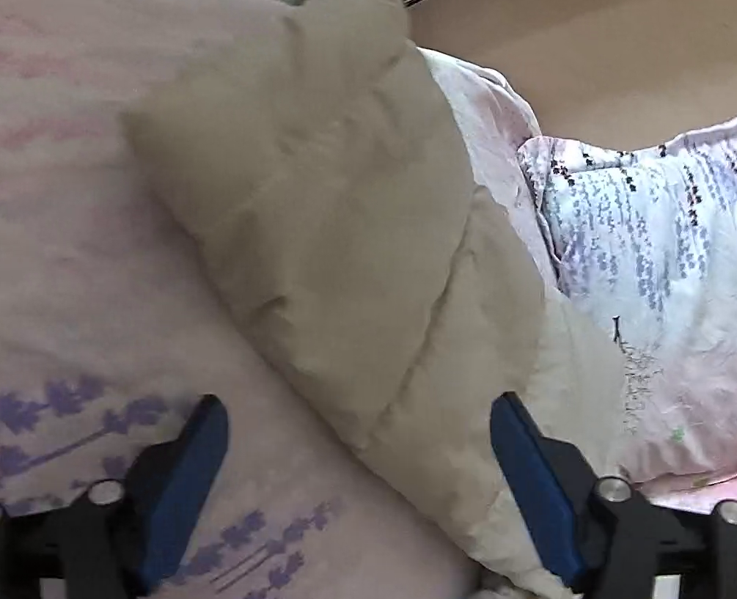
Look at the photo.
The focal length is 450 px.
- is the point at x=434, y=376 nearer to camera compared to the point at x=28, y=156
Return a boolean.
- false
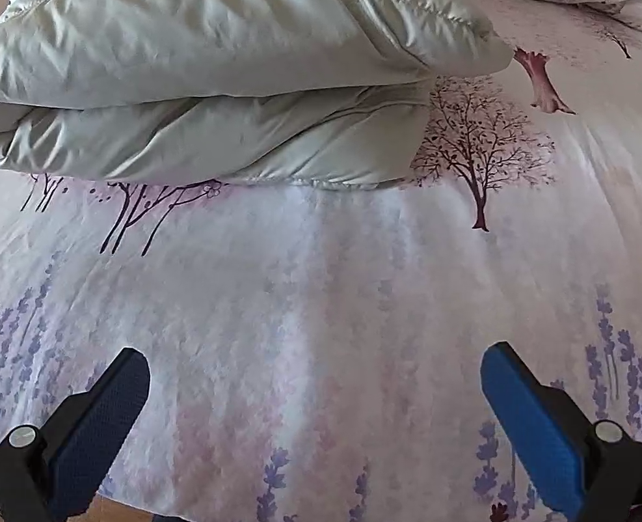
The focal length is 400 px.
- is the point at x=118, y=130 nearer to camera compared to the point at x=460, y=197
Return a boolean.
- true
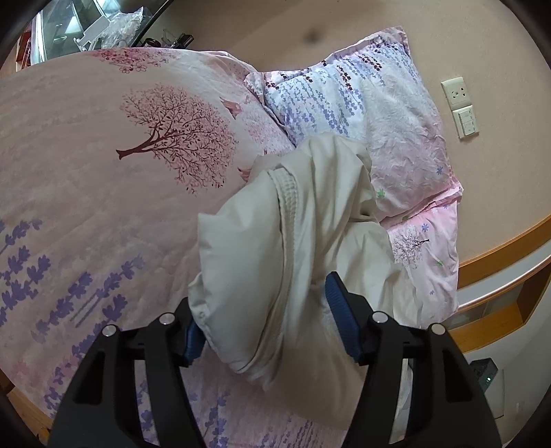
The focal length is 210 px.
- is the point at x=306, y=72 nearer to camera compared to the point at x=414, y=347
Return a boolean.
- false
